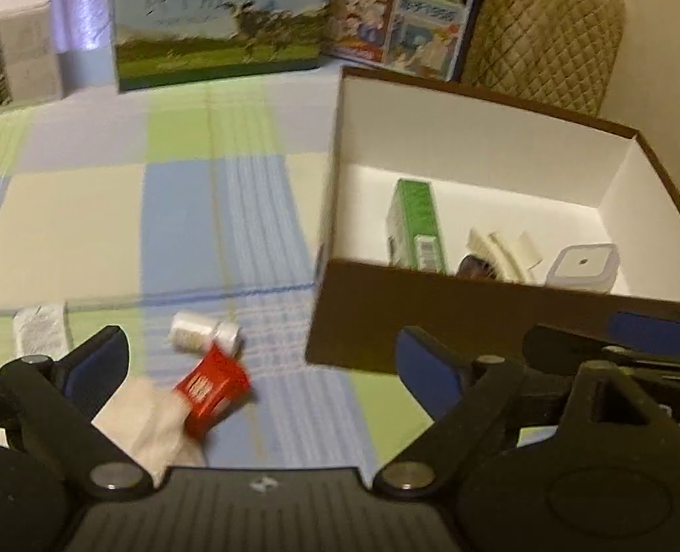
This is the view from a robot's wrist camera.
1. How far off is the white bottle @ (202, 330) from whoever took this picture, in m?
0.342 metres
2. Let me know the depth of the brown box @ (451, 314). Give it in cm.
31.1 centimetres
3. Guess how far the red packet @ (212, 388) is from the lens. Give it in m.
0.311 metres
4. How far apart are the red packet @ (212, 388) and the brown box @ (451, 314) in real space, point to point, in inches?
6.3 inches
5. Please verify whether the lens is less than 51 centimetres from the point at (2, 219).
yep
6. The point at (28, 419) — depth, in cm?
6.9 centimetres
